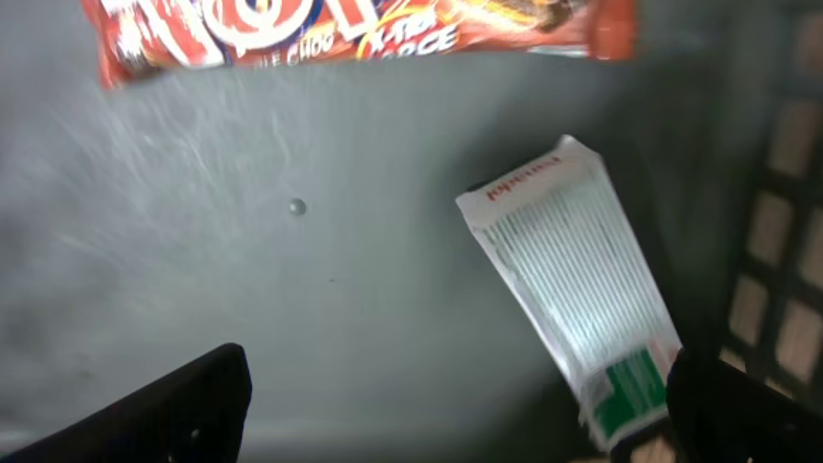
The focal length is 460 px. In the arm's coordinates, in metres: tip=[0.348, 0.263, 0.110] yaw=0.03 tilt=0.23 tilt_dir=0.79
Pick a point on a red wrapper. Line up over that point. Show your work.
Red wrapper: pixel (194, 10)
Where the gripper would land: (414, 226)
Gap right in the picture ≈ -0.065 m
Gap up in the picture ≈ 0.076 m
Picture right, in the arm's axes = (cos(yaw), sin(yaw)) = (cos(0.03), sin(0.03)) = (1.000, 0.030)
Picture up, in the arm's axes = (-sin(yaw), cos(yaw)) = (-0.030, 1.000)
Move = gap right * picture right + gap up * picture up = -0.065 * (1.000, 0.030) + 0.076 * (-0.030, 1.000) = (-0.067, 0.074) m
Target = tip + move = (0.348, 0.263) + (-0.067, 0.074) = (0.281, 0.337) m
Distance to move = sqrt((-0.067)^2 + 0.074^2) = 0.100 m
Lined up already (within 0.02 m)? 0.100 >= 0.02, so no
